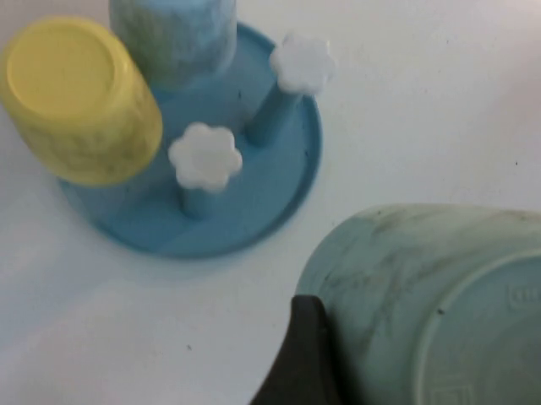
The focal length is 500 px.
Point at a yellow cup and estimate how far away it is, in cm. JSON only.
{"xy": [79, 103], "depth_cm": 21.5}
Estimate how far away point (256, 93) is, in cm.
37.8
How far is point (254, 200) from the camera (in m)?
0.37
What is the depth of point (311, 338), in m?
0.10
